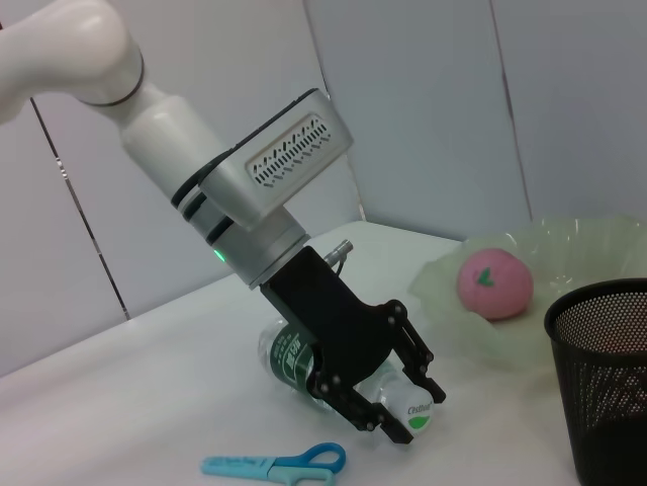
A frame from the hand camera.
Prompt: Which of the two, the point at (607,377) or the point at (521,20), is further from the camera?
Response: the point at (521,20)

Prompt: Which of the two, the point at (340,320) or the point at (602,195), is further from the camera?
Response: the point at (602,195)

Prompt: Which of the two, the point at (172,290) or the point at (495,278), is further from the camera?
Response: the point at (172,290)

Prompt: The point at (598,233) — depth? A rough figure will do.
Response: 57 cm

